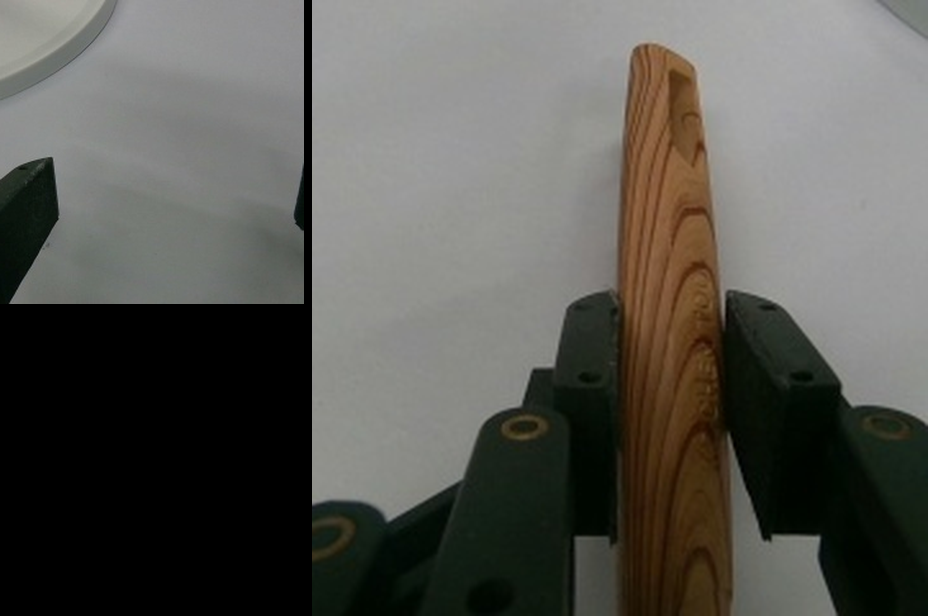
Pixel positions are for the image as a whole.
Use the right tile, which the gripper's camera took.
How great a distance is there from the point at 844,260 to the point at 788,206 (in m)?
0.019

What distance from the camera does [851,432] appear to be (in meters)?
0.070

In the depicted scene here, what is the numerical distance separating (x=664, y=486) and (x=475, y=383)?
56mm

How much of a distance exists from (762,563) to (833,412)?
5.8 cm

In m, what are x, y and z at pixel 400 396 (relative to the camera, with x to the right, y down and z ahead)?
(-0.048, 0.019, 0.122)

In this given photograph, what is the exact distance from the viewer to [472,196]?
0.134 meters

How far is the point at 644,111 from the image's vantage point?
107 mm

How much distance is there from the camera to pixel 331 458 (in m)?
0.118

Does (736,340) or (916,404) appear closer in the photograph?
(736,340)

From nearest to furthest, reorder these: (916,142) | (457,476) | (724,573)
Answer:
(724,573)
(457,476)
(916,142)

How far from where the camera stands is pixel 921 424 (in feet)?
0.231

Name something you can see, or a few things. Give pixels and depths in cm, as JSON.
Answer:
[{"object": "wooden handle", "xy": [672, 257], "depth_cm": 9.5}]

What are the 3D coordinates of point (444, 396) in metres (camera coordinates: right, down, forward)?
(-0.039, 0.019, 0.122)

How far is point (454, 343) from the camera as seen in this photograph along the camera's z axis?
0.410 feet

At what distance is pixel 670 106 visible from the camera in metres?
0.108

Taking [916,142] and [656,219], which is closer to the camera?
[656,219]

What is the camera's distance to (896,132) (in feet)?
0.464

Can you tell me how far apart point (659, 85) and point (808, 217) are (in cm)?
5.1
